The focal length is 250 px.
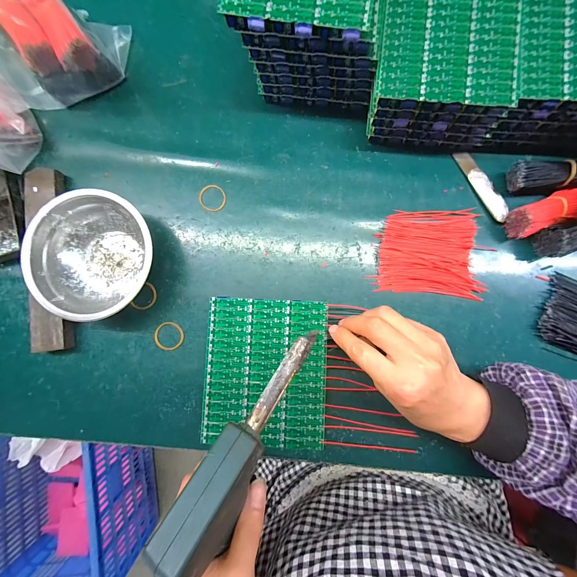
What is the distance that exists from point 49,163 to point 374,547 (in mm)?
501

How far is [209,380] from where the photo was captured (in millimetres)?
267

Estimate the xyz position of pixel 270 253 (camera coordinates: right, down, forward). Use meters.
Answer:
(-0.020, -0.039, 0.289)

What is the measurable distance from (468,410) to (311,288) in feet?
0.580

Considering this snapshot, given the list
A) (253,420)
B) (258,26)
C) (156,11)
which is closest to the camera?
(253,420)

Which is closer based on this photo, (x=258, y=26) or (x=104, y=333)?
(x=258, y=26)

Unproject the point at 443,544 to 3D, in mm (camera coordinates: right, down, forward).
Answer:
(115, 191, 189)

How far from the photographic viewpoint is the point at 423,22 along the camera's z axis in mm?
234

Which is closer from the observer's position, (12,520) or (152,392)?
(152,392)

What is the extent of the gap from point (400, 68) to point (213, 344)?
0.320m

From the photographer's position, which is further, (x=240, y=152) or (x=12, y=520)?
(x=12, y=520)

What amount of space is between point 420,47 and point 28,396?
52.8 centimetres

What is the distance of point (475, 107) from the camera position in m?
0.236

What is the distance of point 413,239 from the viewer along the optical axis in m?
0.276

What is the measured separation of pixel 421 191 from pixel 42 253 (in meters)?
0.412

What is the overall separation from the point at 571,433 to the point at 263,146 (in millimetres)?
387

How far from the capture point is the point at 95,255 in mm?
289

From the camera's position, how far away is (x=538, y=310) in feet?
0.906

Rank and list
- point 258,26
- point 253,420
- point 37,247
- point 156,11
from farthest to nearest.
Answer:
1. point 156,11
2. point 37,247
3. point 258,26
4. point 253,420

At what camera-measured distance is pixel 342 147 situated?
29.6 centimetres

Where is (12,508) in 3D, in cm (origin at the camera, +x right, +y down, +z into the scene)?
(-83.7, 66.6, 76.9)

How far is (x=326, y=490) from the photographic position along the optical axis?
28.5 centimetres

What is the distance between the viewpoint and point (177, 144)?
0.296m
